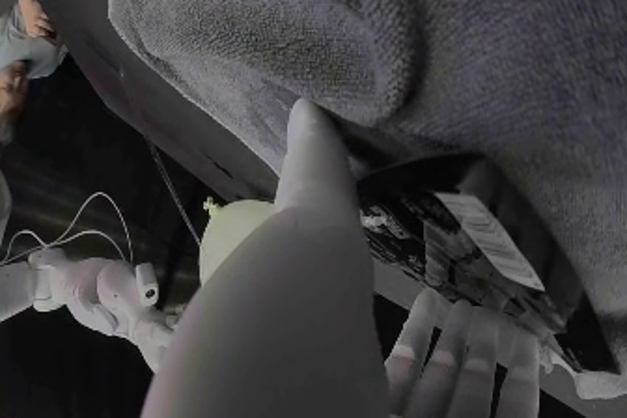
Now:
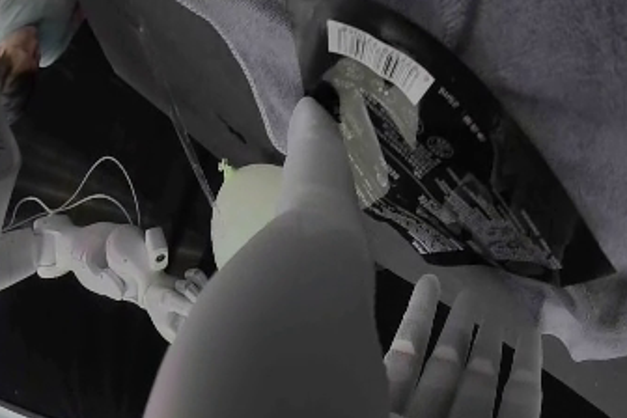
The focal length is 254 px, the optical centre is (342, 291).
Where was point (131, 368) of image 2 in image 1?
[130, 397]
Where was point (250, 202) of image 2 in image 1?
[236, 241]
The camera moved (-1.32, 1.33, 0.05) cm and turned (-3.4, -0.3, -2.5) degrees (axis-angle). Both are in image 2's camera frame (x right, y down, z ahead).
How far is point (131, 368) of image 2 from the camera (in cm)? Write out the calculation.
Match in image 1: (130, 397)
Lens distortion: too large to triangulate
Depth by eye ≈ 117.6 cm
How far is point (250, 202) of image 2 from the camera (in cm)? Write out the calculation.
Match in image 1: (236, 241)
Lens distortion: too large to triangulate
Depth by eye ≈ 26.2 cm
